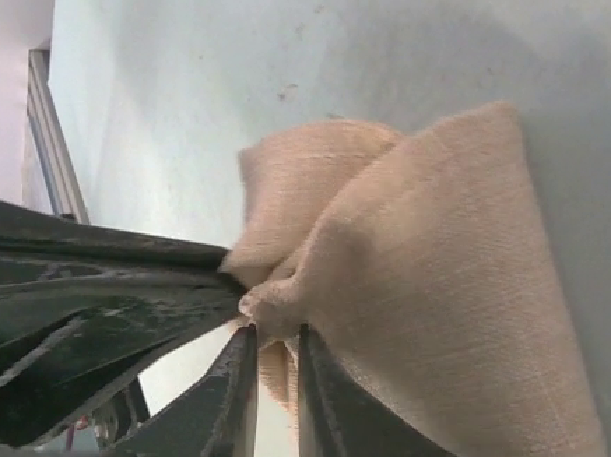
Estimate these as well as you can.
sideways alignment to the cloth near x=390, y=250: right by 2.4 cm
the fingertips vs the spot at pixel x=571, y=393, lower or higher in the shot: higher
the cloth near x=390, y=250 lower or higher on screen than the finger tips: higher
